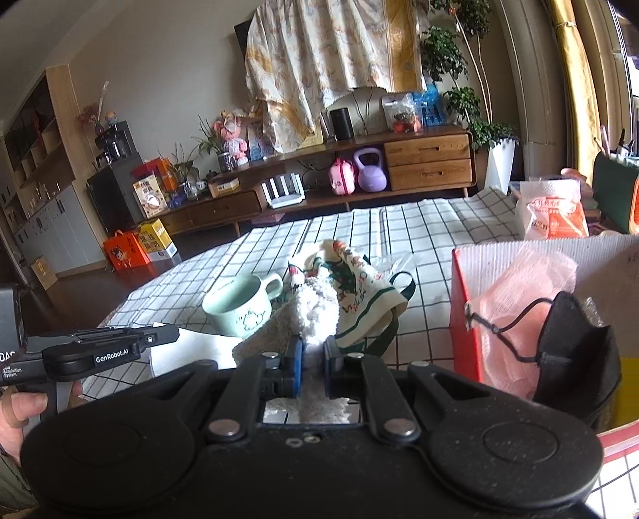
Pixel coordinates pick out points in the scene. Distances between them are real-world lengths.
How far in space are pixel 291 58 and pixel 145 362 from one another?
1855mm

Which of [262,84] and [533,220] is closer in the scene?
[533,220]

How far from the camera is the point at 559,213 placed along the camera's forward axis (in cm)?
35.1

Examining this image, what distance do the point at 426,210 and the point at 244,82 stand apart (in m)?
1.80

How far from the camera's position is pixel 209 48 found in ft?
5.33

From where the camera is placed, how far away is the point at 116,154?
80.38 inches

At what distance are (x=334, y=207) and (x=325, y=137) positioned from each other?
489 millimetres

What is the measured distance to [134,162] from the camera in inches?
85.15

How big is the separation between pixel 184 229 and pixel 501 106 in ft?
7.96

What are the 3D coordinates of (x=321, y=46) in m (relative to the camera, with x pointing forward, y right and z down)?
(1.464, 0.044, -1.402)

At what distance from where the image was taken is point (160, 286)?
2.123 ft

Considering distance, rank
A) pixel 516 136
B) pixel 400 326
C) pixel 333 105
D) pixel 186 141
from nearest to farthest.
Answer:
pixel 400 326 < pixel 516 136 < pixel 333 105 < pixel 186 141

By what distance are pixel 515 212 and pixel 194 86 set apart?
228.9cm

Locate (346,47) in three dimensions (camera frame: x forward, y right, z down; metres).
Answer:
(1.428, 0.196, -1.367)

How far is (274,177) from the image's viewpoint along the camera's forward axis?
1.96 m

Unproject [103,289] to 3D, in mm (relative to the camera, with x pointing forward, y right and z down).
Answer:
(2122, -1834, 148)

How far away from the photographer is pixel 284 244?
65.2cm

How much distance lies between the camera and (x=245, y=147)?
78.91 inches

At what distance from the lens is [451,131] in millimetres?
1461

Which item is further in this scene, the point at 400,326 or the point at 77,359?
the point at 400,326

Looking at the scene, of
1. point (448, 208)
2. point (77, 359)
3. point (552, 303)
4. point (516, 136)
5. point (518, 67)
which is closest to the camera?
point (77, 359)

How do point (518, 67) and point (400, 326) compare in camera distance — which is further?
point (518, 67)

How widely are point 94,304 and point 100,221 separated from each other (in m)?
1.00
